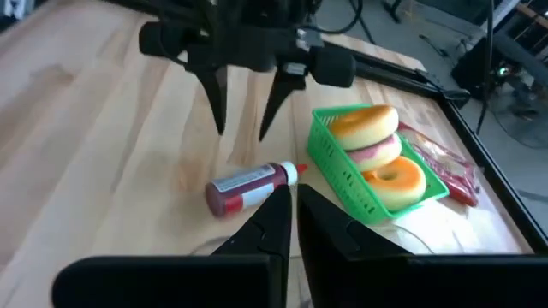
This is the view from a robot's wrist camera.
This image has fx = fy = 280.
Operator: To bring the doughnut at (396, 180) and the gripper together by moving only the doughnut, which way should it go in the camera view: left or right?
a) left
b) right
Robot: a)
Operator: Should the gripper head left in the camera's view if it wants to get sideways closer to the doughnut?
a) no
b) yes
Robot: a)
